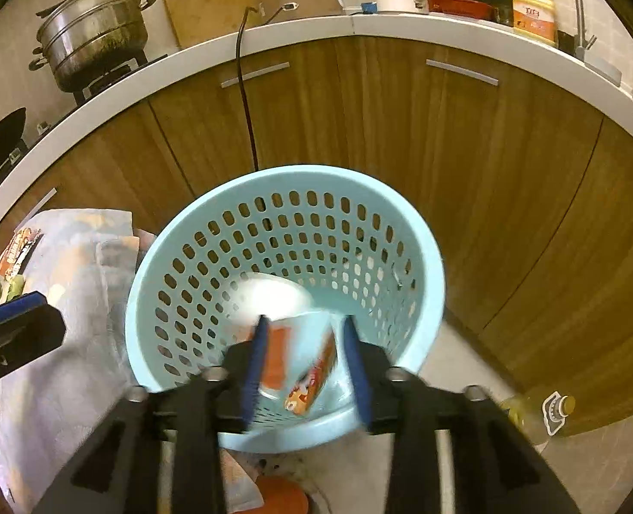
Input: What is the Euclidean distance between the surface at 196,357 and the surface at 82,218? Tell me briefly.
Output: Somewhere around 22.0 cm.
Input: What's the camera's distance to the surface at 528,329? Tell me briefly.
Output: 45.4 cm, roughly.
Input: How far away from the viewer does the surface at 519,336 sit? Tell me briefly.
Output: Roughly 49.0 cm from the viewpoint.
